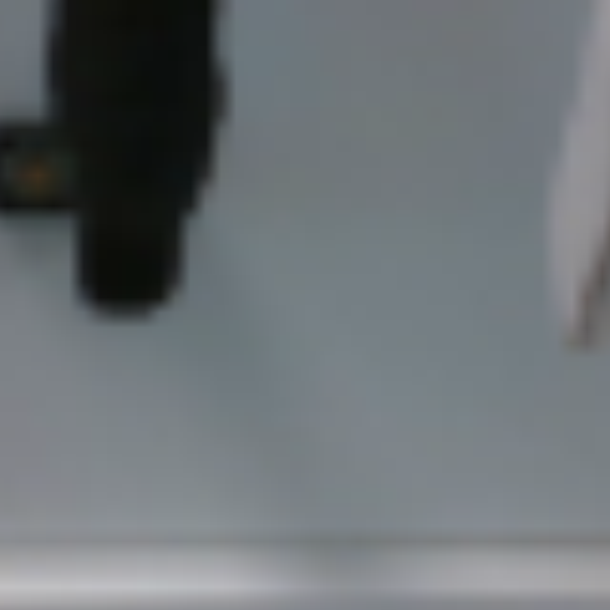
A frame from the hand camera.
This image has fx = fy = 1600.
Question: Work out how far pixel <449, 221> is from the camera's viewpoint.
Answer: 0.366 m.

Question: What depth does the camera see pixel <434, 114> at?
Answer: 0.356 m.

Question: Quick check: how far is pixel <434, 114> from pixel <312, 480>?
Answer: 0.093 m.

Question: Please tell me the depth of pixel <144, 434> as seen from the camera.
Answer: 0.373 m.

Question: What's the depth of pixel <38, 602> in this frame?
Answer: 0.369 m.

